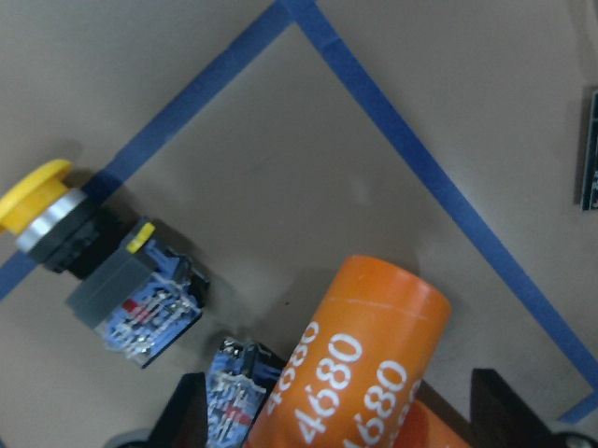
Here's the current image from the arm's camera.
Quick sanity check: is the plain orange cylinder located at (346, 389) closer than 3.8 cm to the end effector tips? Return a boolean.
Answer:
True
